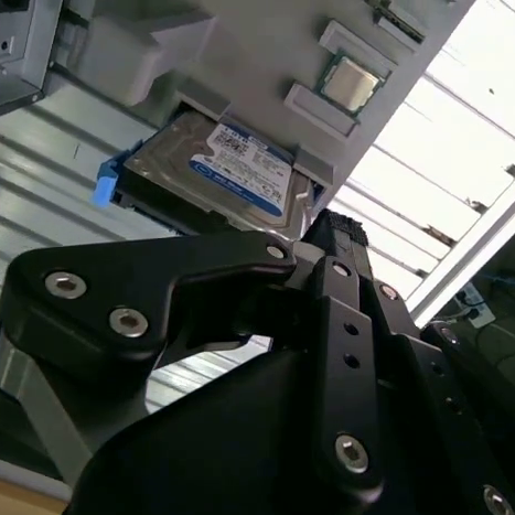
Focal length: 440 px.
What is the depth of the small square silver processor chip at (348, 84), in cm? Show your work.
Physical size ≈ 3.4 cm
Endpoints: (329, 72), (369, 98)
Apparent size = √((369 − 329)² + (98 − 72)²) = 48 px
Distance = focal length × physical size / apparent size = 440 × 3.4 / 48 = 31.2 cm
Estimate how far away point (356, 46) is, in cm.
29.8
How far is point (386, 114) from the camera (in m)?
0.329
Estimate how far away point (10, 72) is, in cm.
30.7
